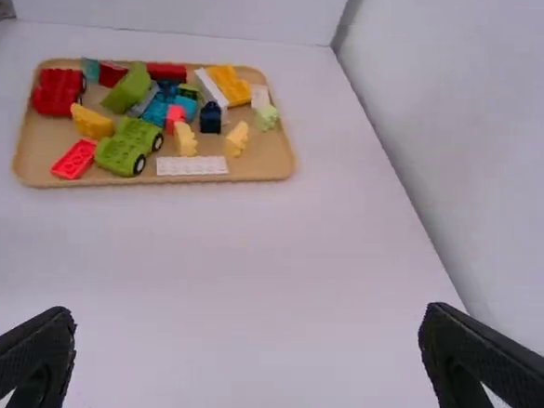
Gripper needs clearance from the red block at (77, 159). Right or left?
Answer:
Right
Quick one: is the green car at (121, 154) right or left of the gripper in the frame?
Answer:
Left
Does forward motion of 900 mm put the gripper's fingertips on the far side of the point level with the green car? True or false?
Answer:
True
